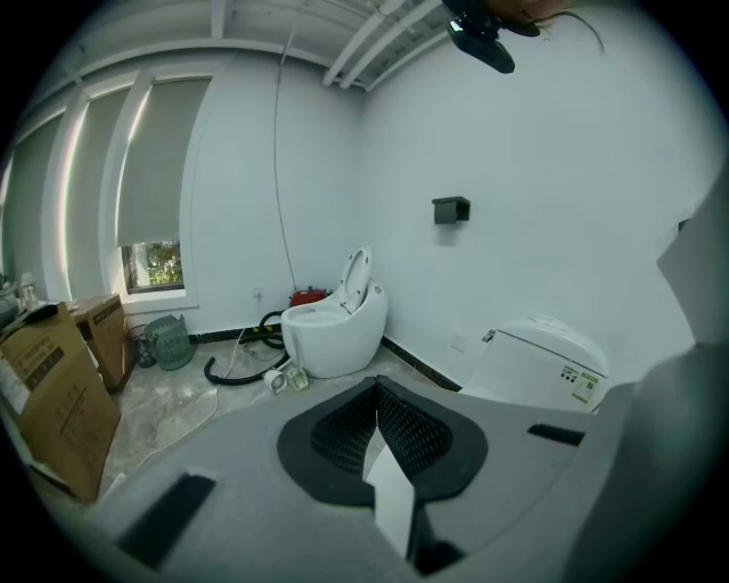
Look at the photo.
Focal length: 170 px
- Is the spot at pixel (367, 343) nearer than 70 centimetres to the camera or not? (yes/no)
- no
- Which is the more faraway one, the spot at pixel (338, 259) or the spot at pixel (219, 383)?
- the spot at pixel (338, 259)
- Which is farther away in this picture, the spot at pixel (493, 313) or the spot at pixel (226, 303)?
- the spot at pixel (226, 303)
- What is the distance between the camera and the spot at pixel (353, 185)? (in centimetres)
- about 150.5 centimetres
